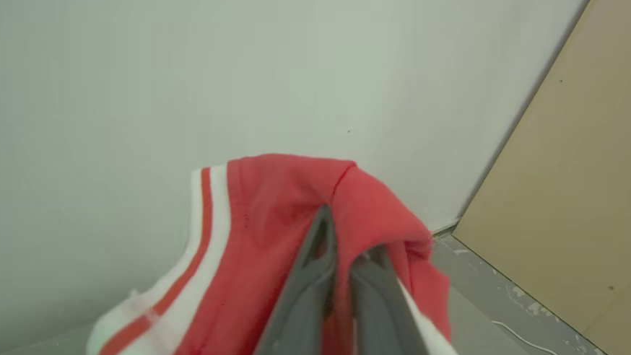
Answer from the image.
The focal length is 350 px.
* **camera range to point (35, 320) (meters):** 0.487
* **point (94, 177) z distance from camera (meters):** 0.450
* **depth to point (113, 233) (meters):** 0.500
* **point (67, 208) distance from viewpoint (meters):** 0.452
* **camera range to point (119, 229) (meters):** 0.502
